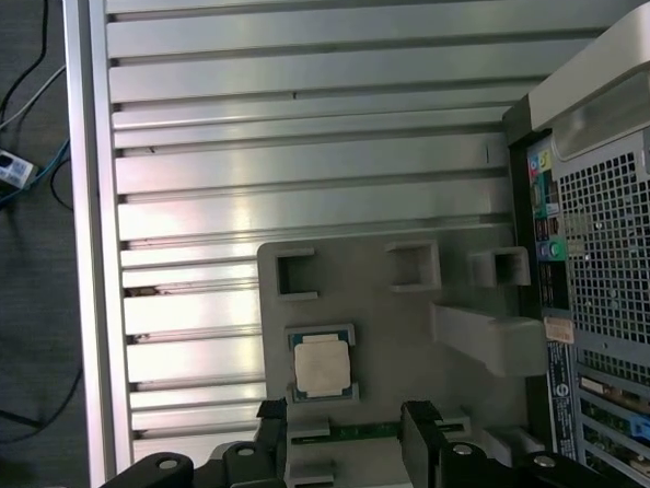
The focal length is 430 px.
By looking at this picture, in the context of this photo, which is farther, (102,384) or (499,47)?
(499,47)

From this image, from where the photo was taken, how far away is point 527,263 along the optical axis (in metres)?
0.328

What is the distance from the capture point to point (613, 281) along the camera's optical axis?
0.885 ft

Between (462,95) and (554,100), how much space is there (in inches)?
3.90

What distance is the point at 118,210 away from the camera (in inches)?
14.32

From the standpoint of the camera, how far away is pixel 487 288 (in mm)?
364

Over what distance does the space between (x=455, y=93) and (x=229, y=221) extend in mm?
225

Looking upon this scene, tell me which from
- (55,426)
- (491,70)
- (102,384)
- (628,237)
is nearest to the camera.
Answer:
(628,237)

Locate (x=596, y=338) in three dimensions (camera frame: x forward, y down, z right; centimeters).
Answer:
(28.7, 6.3, 18.2)

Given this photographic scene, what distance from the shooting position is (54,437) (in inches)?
44.63

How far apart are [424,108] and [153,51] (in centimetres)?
23.9

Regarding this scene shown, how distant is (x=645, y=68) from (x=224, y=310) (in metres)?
0.319

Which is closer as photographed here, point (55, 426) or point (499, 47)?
point (499, 47)

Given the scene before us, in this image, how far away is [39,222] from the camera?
115.9 centimetres

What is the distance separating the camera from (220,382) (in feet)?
1.176

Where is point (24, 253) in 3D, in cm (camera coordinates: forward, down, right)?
(115.4, 2.5, -81.6)

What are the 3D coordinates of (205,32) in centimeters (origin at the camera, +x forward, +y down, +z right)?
(37.4, -18.3, -10.4)

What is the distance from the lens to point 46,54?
3.926 feet

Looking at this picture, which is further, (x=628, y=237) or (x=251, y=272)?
(x=251, y=272)

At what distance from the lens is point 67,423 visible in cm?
113.5

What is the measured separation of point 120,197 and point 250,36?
0.583ft

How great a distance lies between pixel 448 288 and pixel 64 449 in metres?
1.227

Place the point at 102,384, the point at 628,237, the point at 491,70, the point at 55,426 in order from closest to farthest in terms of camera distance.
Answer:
1. the point at 628,237
2. the point at 102,384
3. the point at 491,70
4. the point at 55,426
